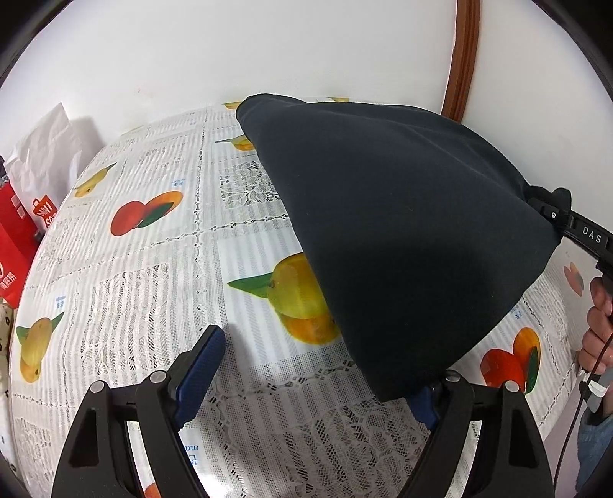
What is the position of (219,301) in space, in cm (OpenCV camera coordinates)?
(-5.0, 2.1, 13.2)

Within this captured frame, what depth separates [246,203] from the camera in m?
0.190

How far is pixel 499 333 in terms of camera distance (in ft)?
0.397

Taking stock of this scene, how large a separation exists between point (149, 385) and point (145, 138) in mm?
440

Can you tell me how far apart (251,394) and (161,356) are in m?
0.056

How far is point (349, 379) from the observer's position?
0.108 meters

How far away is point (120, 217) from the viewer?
182 millimetres

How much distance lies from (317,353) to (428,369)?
5.7 cm

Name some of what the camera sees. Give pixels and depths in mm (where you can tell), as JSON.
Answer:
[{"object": "red bag", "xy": [13, 244]}, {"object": "dark garment", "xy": [402, 229]}, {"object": "fruit-print tablecloth", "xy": [153, 268], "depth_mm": 145}]

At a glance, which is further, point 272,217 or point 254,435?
point 272,217

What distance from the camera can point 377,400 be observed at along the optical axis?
0.329 feet

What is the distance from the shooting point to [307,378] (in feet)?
0.353

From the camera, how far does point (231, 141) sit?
278mm

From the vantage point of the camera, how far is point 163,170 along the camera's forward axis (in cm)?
23.4

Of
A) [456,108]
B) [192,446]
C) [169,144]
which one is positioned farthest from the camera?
[456,108]

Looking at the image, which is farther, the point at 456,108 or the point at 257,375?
the point at 456,108

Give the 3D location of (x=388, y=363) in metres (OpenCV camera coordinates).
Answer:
(0.032, 0.038, 0.082)

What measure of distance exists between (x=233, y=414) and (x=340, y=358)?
0.201 ft
